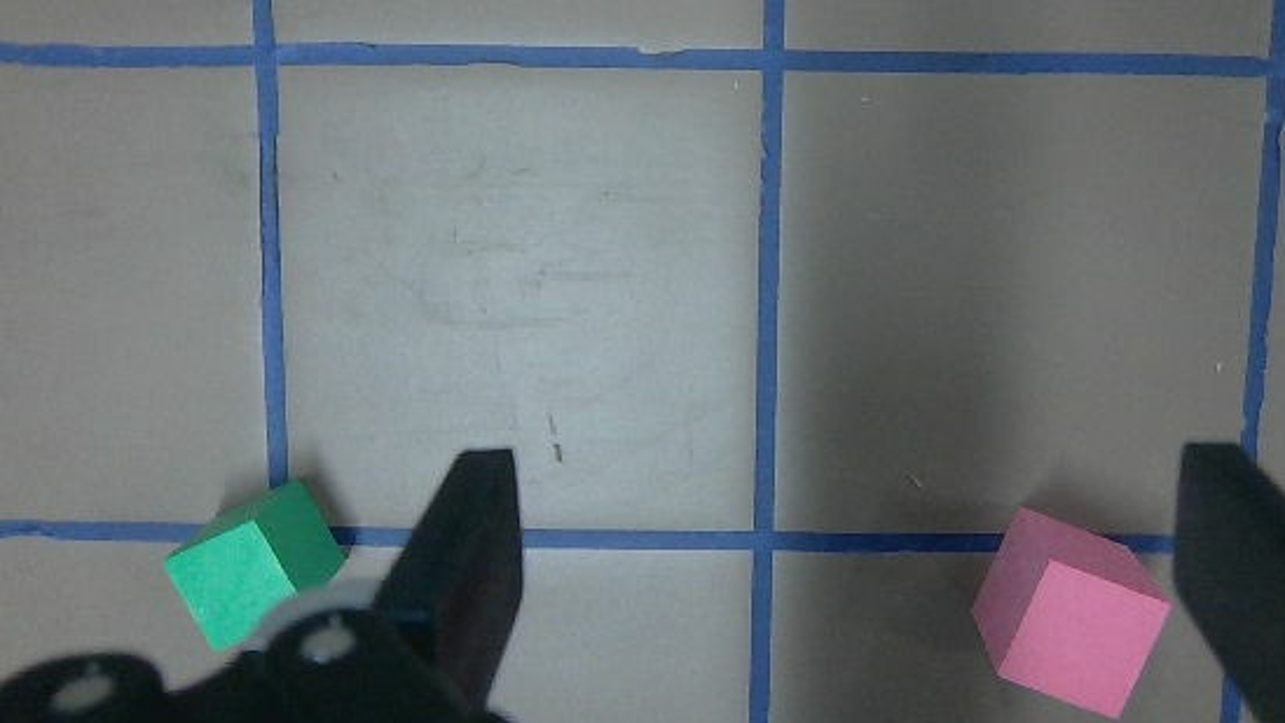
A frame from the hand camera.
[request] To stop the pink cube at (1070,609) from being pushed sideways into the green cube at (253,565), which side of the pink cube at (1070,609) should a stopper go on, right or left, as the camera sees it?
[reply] left
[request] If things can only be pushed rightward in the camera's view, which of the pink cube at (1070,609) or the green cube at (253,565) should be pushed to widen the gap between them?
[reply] the pink cube
